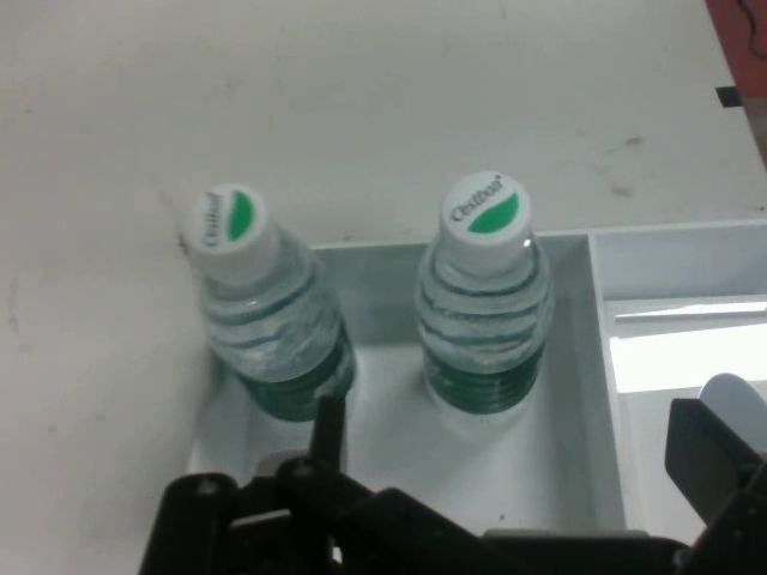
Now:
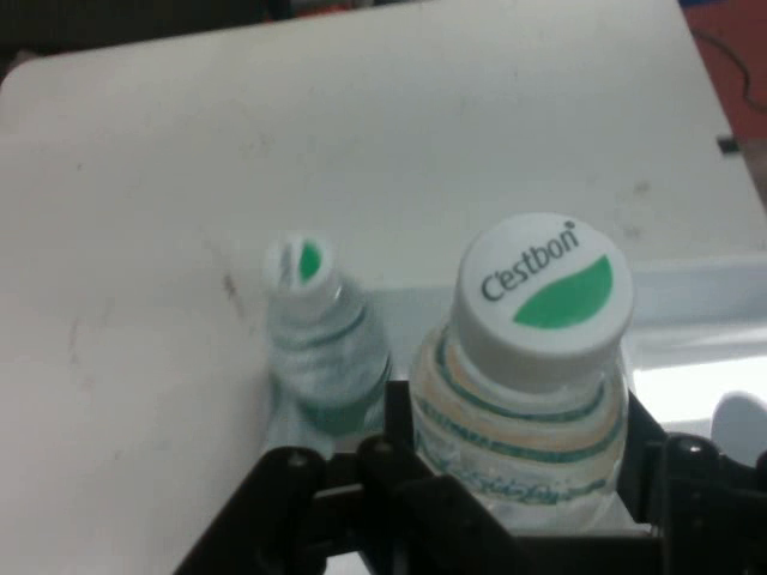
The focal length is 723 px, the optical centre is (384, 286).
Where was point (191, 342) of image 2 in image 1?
[138, 304]
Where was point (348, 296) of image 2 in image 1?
[290, 260]
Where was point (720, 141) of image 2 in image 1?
[721, 94]
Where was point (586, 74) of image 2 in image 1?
[579, 17]
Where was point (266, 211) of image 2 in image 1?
[225, 163]
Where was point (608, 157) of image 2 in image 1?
[599, 109]
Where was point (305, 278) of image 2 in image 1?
[234, 238]
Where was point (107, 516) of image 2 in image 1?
[42, 493]
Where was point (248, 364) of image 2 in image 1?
[200, 330]
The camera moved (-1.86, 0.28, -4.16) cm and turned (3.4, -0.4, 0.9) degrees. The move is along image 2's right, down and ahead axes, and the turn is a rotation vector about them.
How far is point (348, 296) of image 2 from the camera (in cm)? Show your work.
In image 1: (290, 260)
Lens distortion: small
Corrected for the turn = (290, 260) rotated by (-3.4, 0.4, -0.9) degrees = (295, 304)
Parallax in x = 295 − 348 = -53 px
Pixels from centre = 295 − 384 = -89 px
Depth = (focal length × move right − pixels from centre × move ahead) / parallax = (723 × (-1.86) − (-89) × (-4.16)) / (-53) = (-1344.78 − 370.24) / (-53) = -1715.02 / (-53) = 32.4 cm
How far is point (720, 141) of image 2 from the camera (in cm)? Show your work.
In image 1: (721, 94)
Lens distortion: small
Corrected for the turn = (721, 94) rotated by (-3.4, 0.4, -0.9) degrees = (720, 134)
Parallax in y = 134 − 141 = -7 px, too small to triangulate
Depth ≈ 53.8 cm
